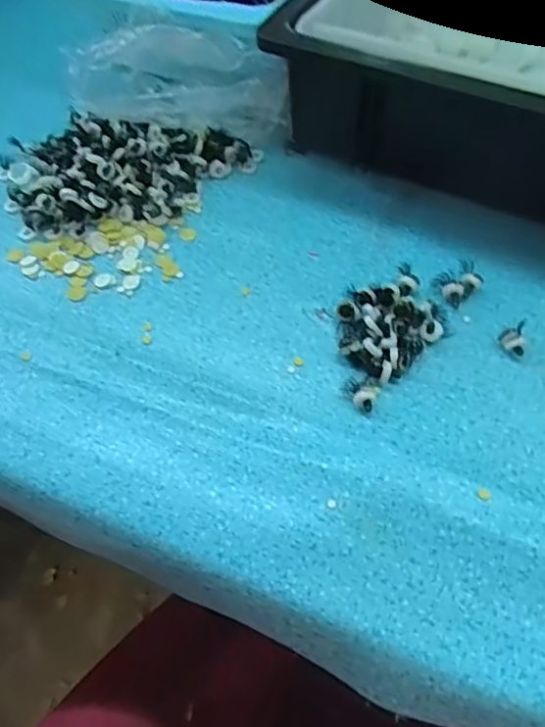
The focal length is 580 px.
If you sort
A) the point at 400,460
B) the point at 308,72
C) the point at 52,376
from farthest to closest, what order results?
the point at 308,72, the point at 52,376, the point at 400,460

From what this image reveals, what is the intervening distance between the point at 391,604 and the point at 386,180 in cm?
29.1

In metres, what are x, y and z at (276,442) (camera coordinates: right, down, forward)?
(0.002, 0.042, 0.309)

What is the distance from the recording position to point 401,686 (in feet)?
0.851

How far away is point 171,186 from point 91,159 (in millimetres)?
61

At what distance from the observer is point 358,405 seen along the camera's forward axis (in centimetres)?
31.5

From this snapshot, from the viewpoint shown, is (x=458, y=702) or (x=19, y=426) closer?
(x=458, y=702)

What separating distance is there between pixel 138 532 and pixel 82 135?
0.987 feet

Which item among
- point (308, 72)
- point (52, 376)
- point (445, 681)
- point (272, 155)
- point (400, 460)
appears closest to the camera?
point (445, 681)

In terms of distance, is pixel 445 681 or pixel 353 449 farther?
pixel 353 449

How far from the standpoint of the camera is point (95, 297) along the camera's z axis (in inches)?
14.66

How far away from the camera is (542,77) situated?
452mm

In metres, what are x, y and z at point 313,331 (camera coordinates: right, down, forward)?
(0.025, -0.019, 0.351)

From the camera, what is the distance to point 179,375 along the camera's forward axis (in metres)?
0.335

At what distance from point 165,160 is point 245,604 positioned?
0.302 m

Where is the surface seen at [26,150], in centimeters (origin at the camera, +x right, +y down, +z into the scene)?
(-18.5, -16.1, 43.6)

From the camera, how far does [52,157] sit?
1.394 ft

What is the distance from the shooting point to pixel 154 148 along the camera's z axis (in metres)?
0.417

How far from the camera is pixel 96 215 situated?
40.3 cm

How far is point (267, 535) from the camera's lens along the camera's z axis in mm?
281

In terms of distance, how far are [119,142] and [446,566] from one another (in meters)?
0.352

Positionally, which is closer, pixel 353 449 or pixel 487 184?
pixel 353 449

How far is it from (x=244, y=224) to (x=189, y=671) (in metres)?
0.305
